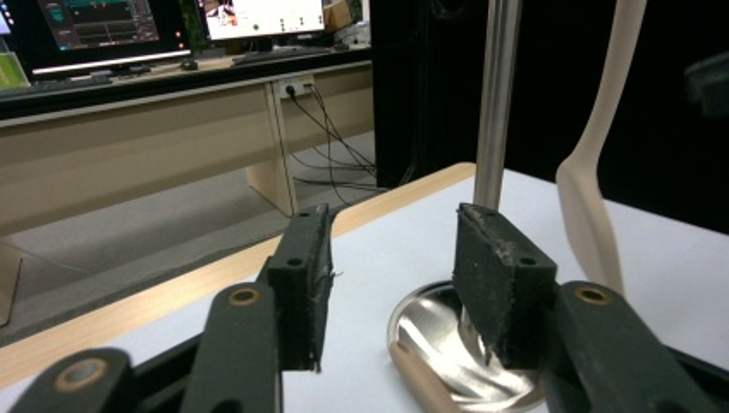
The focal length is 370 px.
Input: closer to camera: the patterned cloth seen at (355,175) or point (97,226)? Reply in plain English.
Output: I can't tell, because I don't see any patterned cloth.
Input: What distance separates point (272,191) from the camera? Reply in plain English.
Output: Looks like 193 cm.
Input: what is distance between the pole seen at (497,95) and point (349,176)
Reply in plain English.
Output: About 200 cm apart.
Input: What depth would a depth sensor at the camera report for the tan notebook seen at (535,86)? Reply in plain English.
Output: This image doesn't seem to have a tan notebook in it.
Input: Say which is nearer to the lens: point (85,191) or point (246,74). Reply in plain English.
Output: point (246,74)
